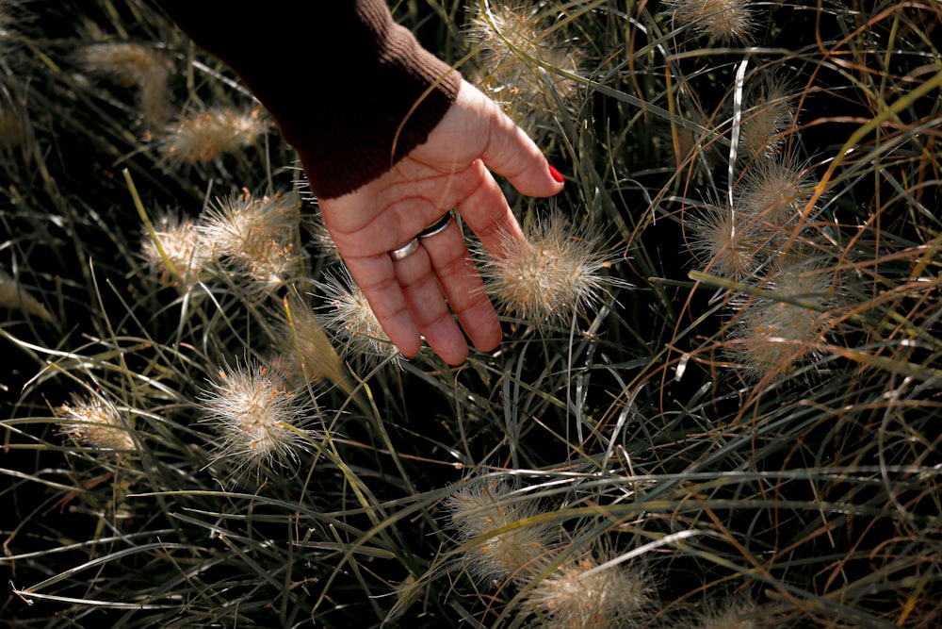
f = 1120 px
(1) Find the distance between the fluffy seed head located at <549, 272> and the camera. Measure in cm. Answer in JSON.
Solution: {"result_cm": 62.8}
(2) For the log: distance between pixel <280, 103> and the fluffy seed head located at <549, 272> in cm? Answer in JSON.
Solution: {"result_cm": 19.1}
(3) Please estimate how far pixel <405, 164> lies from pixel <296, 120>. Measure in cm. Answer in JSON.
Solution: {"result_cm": 7.0}
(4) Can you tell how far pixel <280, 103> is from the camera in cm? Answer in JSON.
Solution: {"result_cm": 66.4}
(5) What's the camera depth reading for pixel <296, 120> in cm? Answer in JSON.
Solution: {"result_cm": 66.6}
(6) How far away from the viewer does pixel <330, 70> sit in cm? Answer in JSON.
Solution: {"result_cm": 65.0}
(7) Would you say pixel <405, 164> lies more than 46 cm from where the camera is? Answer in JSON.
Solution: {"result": true}
